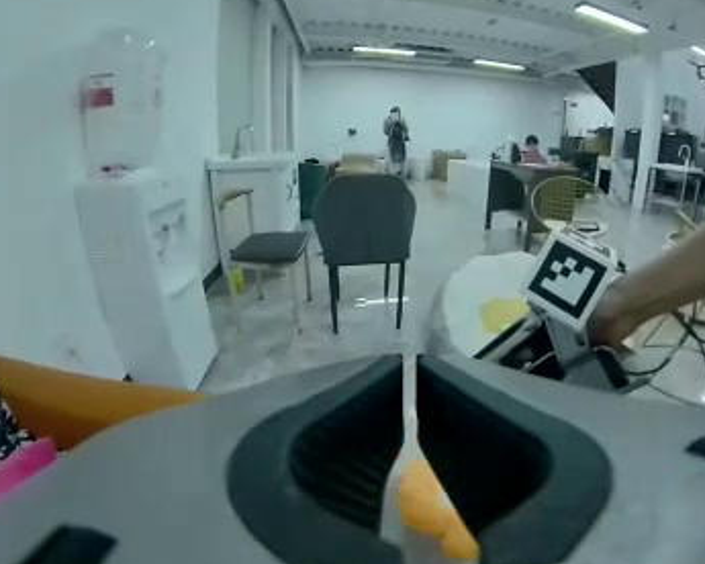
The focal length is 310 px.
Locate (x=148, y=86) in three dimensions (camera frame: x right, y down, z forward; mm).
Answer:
(-705, -590, 809)

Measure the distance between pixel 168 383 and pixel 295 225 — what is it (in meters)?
1.73

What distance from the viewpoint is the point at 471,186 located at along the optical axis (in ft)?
12.08

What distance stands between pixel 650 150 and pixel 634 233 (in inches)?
76.51

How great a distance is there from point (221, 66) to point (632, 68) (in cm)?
591.2

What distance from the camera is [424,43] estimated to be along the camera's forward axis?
3.65 metres

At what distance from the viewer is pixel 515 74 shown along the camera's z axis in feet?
12.31

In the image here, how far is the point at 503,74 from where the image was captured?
3.77m

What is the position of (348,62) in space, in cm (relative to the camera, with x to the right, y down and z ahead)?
(-16.0, -326.7, 388.6)

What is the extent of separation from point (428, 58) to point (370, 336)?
14.354 feet

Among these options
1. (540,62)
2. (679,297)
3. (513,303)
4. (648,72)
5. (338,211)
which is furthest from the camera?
(540,62)

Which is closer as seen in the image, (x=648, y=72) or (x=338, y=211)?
(x=338, y=211)

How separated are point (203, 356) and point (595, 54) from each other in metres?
6.23

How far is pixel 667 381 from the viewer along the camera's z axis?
1003mm

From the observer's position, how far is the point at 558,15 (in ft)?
8.39

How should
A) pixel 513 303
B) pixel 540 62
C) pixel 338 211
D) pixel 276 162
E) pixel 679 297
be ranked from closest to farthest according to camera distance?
pixel 679 297 → pixel 338 211 → pixel 513 303 → pixel 276 162 → pixel 540 62

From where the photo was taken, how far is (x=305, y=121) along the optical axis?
424.1 centimetres

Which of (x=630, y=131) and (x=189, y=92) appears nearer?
(x=189, y=92)

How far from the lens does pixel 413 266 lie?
2.27 m

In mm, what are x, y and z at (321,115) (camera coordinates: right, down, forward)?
(-528, -2467, 4200)

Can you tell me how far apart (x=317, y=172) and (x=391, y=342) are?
2254 millimetres

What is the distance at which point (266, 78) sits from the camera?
2984 millimetres

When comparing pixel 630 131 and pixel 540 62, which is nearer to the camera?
pixel 630 131
